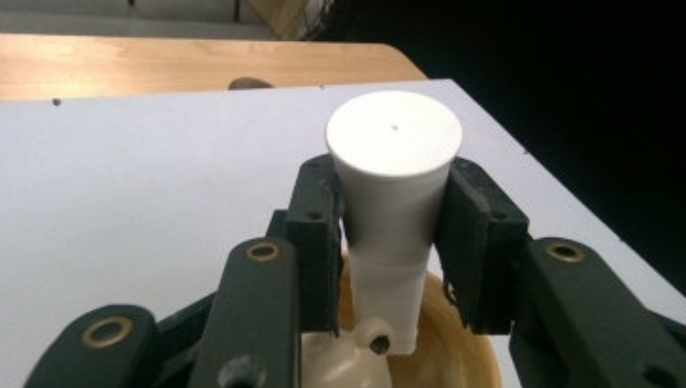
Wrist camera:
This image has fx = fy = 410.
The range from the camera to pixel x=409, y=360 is 16.6 centimeters.
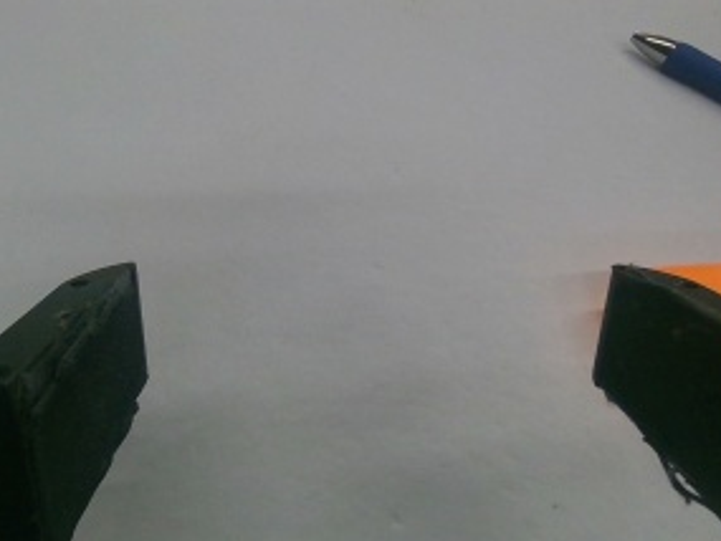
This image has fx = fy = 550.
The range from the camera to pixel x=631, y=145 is 20.2 centimeters.
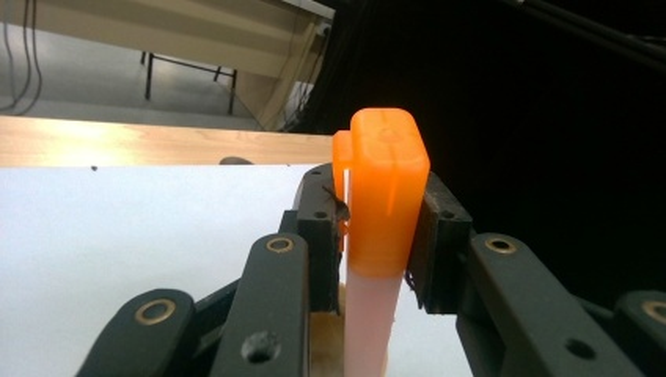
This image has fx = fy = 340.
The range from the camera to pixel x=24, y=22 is 105.1 centimeters.
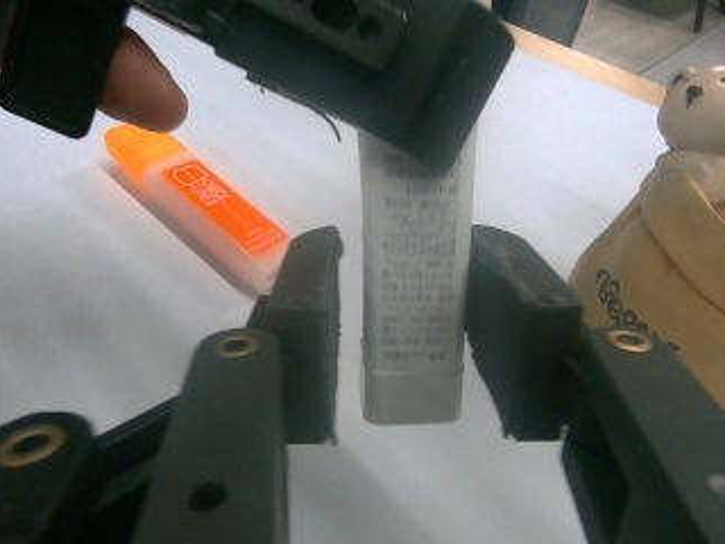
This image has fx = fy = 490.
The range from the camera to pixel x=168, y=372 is 16.6 centimeters.
